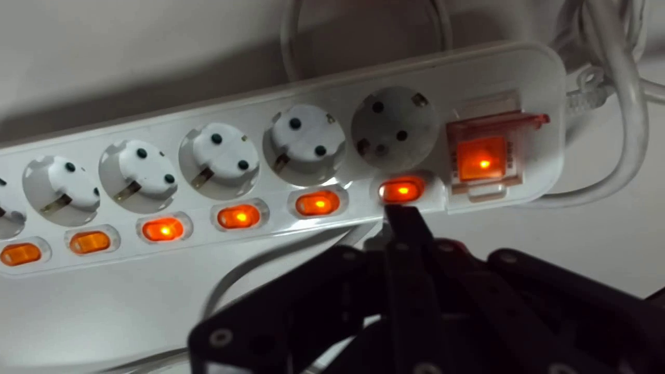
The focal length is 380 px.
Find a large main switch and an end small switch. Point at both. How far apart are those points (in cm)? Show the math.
Large main switch: at (482, 158), depth ≈ 17.8 cm
End small switch: at (402, 191), depth ≈ 18.6 cm
Gap in the image plane ≈ 3.9 cm
Depth gap = 18.6 - 17.8 = 0.8 cm
Total distance = √(gap in the image plane² + depth gap²) = √(3.9² + 0.8²) = 4.0 cm
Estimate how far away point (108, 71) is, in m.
0.214
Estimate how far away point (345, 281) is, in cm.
11.3
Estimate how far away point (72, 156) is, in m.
0.185
